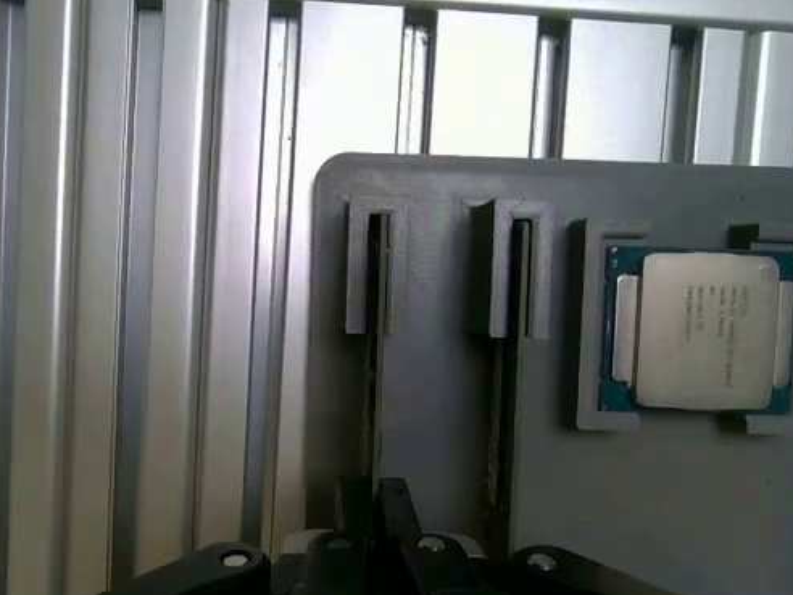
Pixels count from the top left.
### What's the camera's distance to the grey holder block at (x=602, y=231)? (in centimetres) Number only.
17.0

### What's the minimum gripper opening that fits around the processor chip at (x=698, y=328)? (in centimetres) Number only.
5.1

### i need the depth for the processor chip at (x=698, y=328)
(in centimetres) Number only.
16.8

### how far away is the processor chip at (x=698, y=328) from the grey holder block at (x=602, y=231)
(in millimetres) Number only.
36

